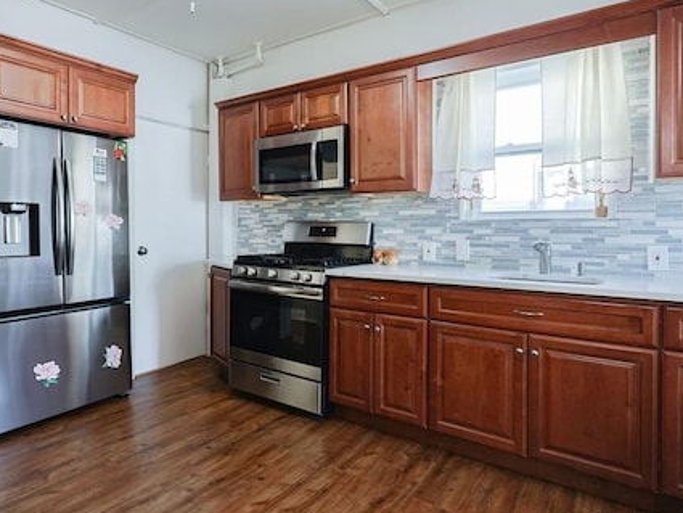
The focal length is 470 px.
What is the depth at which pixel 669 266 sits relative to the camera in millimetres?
2527

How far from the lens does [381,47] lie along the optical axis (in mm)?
3408

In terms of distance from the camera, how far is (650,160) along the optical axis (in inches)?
99.2

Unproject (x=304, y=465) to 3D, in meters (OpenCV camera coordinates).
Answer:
(-0.20, 1.05, 2.40)

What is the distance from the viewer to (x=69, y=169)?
9.05 ft

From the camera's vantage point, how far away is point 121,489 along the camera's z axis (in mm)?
2087

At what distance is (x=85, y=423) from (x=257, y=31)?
3.09 m

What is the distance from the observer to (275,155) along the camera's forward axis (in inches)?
137

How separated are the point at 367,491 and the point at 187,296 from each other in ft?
8.36

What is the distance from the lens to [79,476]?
2166 millimetres

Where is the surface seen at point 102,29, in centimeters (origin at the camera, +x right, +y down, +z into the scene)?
(-182, -172, 328)

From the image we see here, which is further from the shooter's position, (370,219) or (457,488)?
(370,219)

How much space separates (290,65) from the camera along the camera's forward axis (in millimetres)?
3856

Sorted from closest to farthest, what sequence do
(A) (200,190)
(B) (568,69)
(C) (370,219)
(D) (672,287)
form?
(D) (672,287), (B) (568,69), (C) (370,219), (A) (200,190)

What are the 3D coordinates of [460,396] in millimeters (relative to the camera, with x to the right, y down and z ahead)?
(595, 715, 2523)

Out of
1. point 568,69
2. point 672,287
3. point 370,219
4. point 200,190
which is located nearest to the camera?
point 672,287

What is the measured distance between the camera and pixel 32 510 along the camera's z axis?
1.89 m

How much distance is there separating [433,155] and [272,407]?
1961mm

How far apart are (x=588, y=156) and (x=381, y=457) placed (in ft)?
6.26

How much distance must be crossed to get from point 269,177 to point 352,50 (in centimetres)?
117

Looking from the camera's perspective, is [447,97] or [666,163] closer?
[666,163]

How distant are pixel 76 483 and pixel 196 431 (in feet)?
2.36
